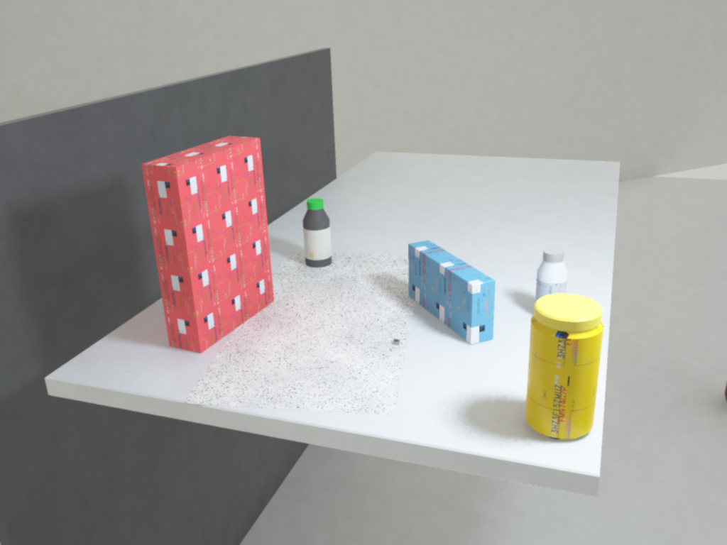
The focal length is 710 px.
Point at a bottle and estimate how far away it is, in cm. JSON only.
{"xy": [316, 235], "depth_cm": 127.1}
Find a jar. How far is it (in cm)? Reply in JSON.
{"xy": [564, 365], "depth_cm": 74.6}
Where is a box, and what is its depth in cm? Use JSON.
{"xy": [452, 291], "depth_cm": 101.9}
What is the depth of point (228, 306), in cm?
104.6
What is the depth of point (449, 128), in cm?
433.3
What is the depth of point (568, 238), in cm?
139.9
